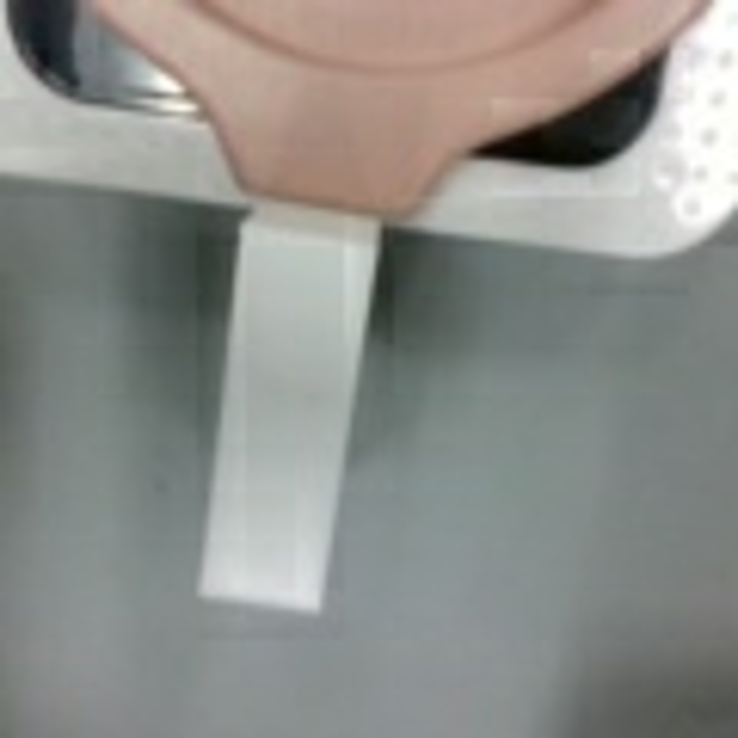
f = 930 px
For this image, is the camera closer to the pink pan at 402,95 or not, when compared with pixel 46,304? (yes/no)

yes

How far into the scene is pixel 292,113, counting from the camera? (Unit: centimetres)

15.1 centimetres

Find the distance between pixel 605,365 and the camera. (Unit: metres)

0.218 metres

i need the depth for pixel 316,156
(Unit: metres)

0.152 metres

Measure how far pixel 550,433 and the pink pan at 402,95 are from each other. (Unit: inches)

3.9 inches

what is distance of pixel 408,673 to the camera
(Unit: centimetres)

23.9 centimetres

